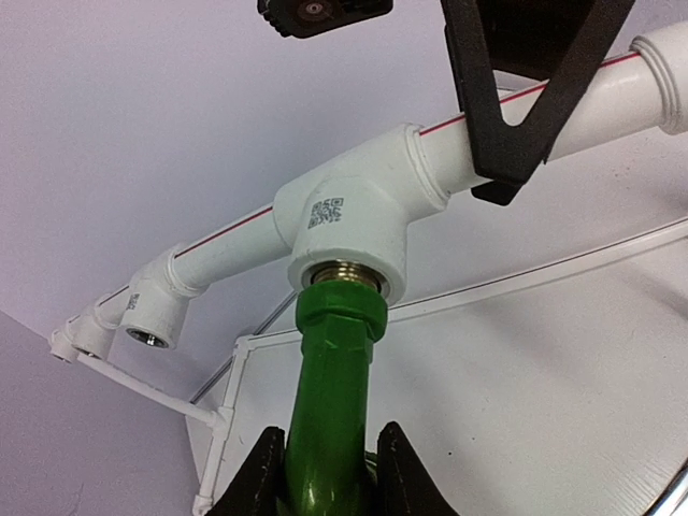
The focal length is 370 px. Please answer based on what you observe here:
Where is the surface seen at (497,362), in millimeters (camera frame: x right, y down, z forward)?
(215, 148, 438)

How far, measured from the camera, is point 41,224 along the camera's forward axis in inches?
20.98

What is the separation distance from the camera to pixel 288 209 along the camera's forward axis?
141 millimetres

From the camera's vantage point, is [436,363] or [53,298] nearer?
[436,363]

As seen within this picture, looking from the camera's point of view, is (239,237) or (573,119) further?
(239,237)

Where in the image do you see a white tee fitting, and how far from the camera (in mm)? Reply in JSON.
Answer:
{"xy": [348, 231], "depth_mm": 104}

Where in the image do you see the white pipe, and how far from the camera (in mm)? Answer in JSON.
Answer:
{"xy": [226, 242], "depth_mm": 172}

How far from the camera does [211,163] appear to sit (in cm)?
64.2

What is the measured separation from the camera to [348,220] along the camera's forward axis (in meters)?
0.107

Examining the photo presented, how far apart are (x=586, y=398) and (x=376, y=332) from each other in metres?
0.397

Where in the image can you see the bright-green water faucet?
[333, 398]

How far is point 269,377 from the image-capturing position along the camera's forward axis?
69.1 cm

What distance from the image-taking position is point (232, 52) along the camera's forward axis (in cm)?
56.9

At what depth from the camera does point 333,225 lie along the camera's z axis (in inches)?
4.16

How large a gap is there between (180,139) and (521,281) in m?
0.611

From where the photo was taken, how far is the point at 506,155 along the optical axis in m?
0.087

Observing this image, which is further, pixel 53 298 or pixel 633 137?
pixel 53 298

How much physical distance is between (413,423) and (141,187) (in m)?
0.600

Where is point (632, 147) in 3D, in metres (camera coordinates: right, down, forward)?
(0.501, -0.174, 0.458)

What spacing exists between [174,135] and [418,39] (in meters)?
0.553
